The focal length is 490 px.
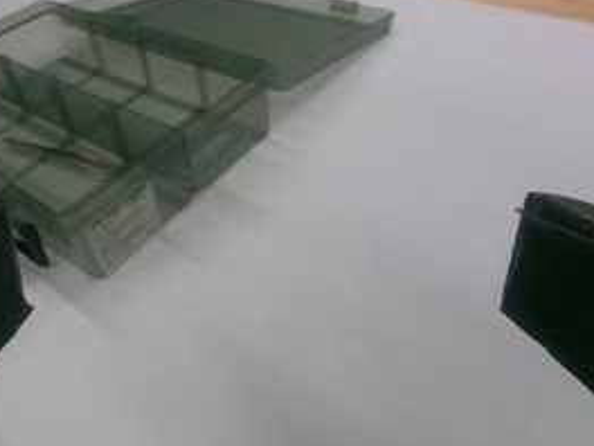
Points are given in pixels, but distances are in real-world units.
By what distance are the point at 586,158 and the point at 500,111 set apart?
4.9cm

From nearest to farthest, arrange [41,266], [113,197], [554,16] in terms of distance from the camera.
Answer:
[113,197] → [41,266] → [554,16]

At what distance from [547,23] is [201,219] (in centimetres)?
27.1

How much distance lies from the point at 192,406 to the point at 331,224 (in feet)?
0.326

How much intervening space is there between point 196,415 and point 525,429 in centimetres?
10.3

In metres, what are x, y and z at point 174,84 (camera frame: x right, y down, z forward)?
(-0.075, -0.085, 0.291)

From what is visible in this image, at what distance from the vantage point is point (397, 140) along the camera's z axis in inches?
10.38

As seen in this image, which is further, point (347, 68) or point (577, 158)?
point (347, 68)

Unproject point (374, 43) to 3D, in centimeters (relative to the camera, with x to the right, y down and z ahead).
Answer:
(5.1, -12.1, 34.0)

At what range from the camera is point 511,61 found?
1.030 feet

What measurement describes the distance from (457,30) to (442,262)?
0.676 feet

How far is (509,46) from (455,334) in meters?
0.221

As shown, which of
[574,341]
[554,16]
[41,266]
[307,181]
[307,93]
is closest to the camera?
[574,341]

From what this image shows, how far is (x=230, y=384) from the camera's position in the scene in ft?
0.559

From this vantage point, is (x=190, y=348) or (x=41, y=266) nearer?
(x=190, y=348)

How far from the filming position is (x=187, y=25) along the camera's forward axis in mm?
367

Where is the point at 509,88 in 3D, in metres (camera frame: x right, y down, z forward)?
(0.118, -0.075, 0.293)

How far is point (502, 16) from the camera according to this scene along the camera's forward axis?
357mm

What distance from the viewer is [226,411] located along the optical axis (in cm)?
16.4

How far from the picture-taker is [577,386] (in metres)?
0.171

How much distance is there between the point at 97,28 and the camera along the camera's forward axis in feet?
0.990

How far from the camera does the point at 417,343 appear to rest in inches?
7.14

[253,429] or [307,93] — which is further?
[307,93]
